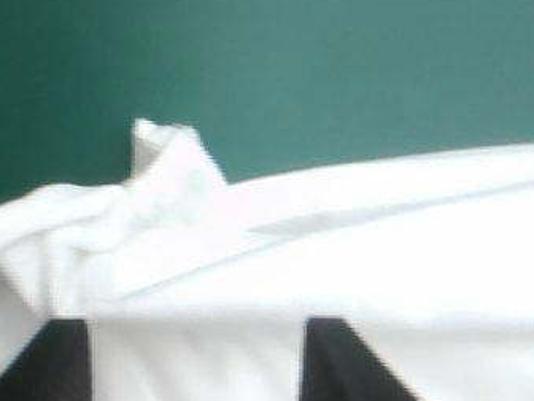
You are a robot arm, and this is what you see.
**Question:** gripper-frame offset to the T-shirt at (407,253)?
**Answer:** right: 78 millimetres / down: 60 millimetres / forward: 157 millimetres

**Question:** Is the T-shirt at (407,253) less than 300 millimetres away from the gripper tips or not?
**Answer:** yes

